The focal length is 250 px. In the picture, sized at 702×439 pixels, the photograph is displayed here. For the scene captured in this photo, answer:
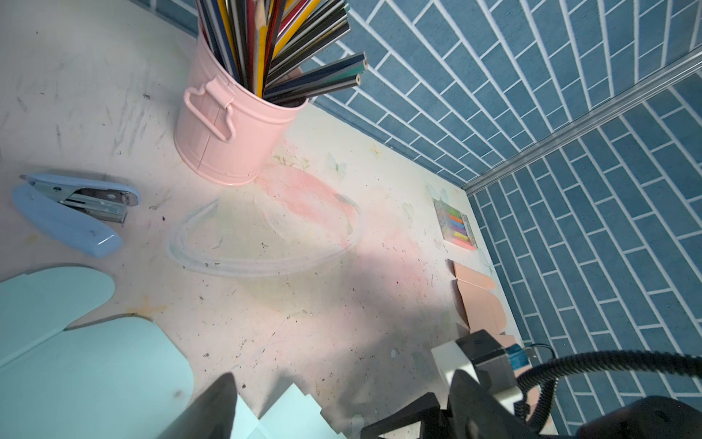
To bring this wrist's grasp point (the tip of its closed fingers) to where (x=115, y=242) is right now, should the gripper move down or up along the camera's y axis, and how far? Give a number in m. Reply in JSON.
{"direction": "up", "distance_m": 0.049}

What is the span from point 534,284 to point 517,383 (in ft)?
2.285

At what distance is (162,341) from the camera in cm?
19.3

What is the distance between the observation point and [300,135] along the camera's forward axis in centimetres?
39.5

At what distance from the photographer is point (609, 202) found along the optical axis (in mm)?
625

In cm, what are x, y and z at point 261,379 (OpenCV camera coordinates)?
(-7.4, 12.1, 22.9)

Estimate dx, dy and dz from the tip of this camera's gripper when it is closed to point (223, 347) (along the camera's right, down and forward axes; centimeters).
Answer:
(-10.4, 3.8, 12.6)

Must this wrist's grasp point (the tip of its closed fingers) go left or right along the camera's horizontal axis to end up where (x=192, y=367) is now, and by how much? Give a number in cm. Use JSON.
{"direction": "left", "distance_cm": 12.0}

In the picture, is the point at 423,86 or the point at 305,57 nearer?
the point at 305,57

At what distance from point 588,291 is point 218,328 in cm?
85.7

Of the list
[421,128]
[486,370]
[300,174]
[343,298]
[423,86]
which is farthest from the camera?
[421,128]

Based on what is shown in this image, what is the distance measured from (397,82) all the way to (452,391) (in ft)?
1.716

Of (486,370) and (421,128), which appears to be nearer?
(486,370)

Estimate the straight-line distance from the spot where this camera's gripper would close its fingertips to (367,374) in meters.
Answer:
0.239

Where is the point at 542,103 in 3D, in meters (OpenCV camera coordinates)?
(0.488, -0.309, 0.598)

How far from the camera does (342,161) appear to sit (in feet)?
1.451

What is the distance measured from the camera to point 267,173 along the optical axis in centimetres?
32.4

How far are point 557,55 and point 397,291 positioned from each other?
546 mm

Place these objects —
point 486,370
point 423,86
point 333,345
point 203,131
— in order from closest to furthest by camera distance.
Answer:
point 486,370 → point 203,131 → point 333,345 → point 423,86

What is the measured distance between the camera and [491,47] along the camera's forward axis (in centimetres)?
45.0

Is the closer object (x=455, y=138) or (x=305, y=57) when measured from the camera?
(x=305, y=57)

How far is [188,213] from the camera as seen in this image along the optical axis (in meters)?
0.242

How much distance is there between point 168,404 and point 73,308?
0.301 feet

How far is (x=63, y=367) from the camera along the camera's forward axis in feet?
0.518

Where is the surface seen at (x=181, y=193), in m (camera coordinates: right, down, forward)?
(-0.159, -0.043, 0.245)

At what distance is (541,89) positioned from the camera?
560 mm

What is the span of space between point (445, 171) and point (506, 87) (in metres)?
0.279
